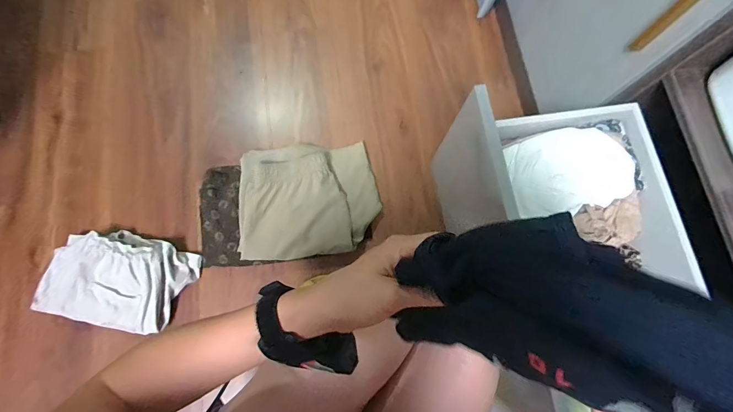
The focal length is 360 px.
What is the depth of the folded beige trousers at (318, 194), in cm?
84.4
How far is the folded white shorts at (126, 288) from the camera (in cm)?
79.7
